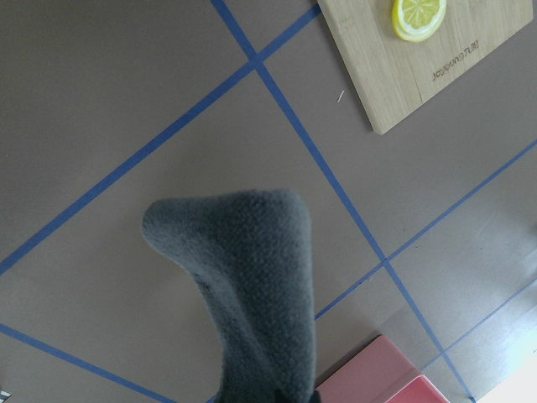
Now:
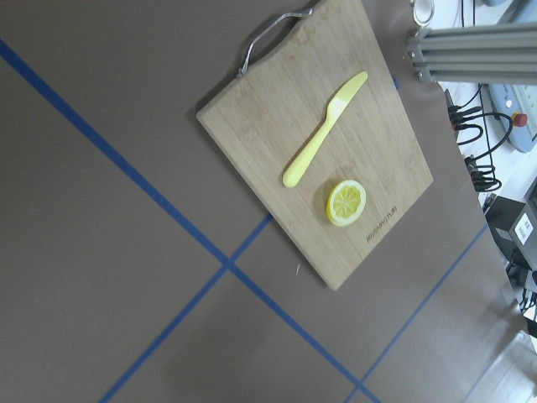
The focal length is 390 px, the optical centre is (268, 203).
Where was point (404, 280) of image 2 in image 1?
[464, 151]
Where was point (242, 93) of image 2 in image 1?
out of view
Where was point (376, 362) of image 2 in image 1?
[409, 241]
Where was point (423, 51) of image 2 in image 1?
out of view
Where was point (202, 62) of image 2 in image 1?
out of view
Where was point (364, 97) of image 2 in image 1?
out of view
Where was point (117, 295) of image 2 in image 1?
[116, 63]
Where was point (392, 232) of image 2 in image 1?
[464, 81]
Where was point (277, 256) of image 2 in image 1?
[318, 69]
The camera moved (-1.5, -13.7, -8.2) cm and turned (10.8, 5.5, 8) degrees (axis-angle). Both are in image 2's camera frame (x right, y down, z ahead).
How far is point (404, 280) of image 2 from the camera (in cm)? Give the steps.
Match in image 1: (464, 151)
Lens distortion: small
Corrected for the turn = (464, 151) rotated by (-10.8, -5.5, -8) degrees = (413, 202)
Shift in y = 202 - 280 = -78 px
Pixels from centre = 202 - 203 = -1 px
Depth = (focal length · move down - pixels from centre · move ahead) / shift = (390 · (-13.7) - (-1) · (-8.2)) / (-78) = (-5343 - 8.2) / (-78) = -5351.2 / (-78) = 68.6 cm
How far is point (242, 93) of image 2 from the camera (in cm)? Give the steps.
Match in image 1: out of view, so can't triangulate
Estimated depth ≈ 41.9 cm
